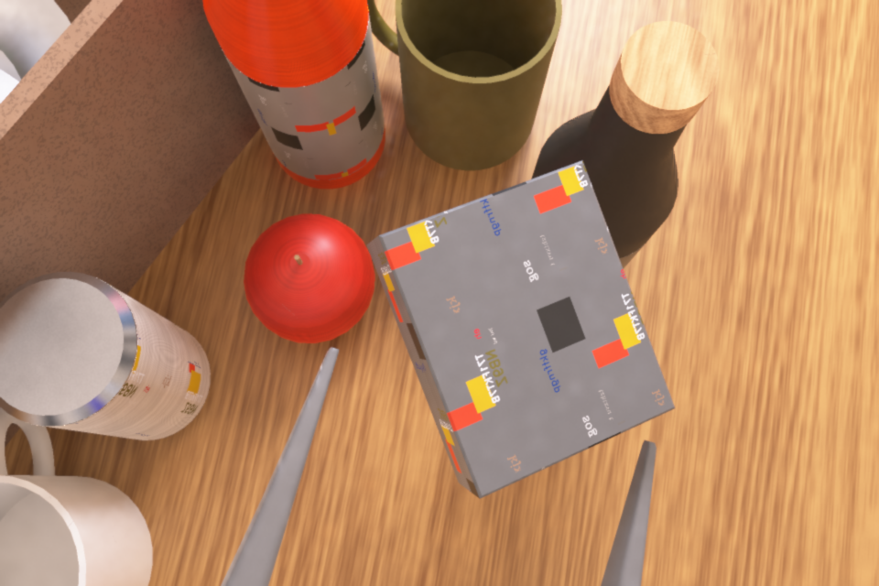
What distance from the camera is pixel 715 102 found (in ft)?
1.620

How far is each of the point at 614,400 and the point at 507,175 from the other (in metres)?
0.261

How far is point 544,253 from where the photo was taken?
0.788 ft

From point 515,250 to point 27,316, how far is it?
0.221 m

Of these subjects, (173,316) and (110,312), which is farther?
(173,316)

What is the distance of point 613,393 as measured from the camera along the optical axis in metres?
0.243

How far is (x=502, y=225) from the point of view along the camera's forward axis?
23.8 centimetres

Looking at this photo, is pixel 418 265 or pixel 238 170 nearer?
pixel 418 265

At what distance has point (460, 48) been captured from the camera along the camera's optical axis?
0.492 m

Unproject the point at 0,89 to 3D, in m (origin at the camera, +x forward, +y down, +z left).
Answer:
(0.363, -0.093, 0.199)

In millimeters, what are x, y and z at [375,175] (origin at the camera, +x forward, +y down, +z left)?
(482, -71, 38)

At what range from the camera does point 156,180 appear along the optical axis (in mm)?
419

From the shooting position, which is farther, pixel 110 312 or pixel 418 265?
pixel 110 312

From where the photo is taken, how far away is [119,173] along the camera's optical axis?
386mm

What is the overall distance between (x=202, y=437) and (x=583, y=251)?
0.284 meters

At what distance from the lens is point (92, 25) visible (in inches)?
12.39

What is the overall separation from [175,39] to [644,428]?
0.313 metres

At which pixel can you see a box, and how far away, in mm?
(521, 328), 238 mm
